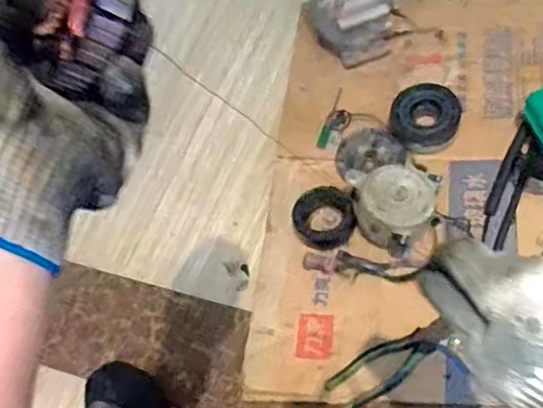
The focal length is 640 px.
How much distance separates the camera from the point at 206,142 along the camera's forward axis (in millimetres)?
1084

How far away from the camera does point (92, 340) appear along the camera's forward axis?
0.950 metres

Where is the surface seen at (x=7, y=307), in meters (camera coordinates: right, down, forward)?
(-0.107, 0.045, 0.290)

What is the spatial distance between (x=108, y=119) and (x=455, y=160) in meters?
0.691

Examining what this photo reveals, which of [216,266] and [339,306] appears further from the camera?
[216,266]

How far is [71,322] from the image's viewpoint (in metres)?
0.966

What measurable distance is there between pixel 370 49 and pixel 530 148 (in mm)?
325

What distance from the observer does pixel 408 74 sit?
103.0 centimetres

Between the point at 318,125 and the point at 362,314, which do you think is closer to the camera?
the point at 362,314

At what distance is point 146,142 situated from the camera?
109.5 cm

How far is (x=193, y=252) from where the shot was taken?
3.201 feet

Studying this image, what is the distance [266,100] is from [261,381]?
47.3 centimetres

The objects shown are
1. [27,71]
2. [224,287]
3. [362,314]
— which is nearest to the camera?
[27,71]

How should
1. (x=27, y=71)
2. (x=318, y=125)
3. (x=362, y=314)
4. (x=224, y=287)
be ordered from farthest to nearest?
(x=318, y=125) → (x=224, y=287) → (x=362, y=314) → (x=27, y=71)

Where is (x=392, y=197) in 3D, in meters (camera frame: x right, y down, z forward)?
(0.162, -0.009, 0.838)

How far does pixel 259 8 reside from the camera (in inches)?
47.58

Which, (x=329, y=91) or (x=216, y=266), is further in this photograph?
(x=329, y=91)

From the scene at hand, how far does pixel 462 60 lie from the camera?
1.022m

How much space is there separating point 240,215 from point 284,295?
0.532ft

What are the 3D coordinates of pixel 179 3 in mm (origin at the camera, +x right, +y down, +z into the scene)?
(-153, -357, 1258)

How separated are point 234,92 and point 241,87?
0.047ft

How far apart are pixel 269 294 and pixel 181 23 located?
1.874ft

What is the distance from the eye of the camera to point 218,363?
0.864 m
